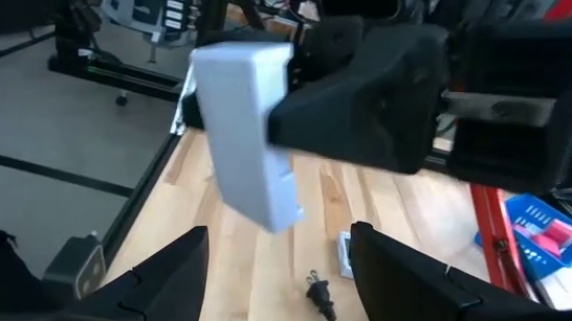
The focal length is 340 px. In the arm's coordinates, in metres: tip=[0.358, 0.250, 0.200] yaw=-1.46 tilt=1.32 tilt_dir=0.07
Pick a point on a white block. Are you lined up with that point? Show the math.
White block: at (239, 68)
Spot straight below the gripper: below the picture
Gap right in the picture ≈ -0.023 m
Gap up in the picture ≈ 0.027 m
Picture right, in the arm's axes = (cos(yaw), sin(yaw)) = (cos(-1.46), sin(-1.46)) = (0.111, -0.994)
Picture up, in the arm's axes = (-sin(yaw), cos(yaw)) = (0.994, 0.111)
Move = gap right × picture right + gap up × picture up = -0.023 × (0.111, -0.994) + 0.027 × (0.994, 0.111) = (0.024, 0.026) m
Goal = tip + move = (0.358, 0.250) + (0.024, 0.026) = (0.382, 0.276) m
Distance to move = √(0.024² + 0.026²) = 0.035 m
Lined up (within 0.02 m)? 0.035 ≥ 0.02, so no
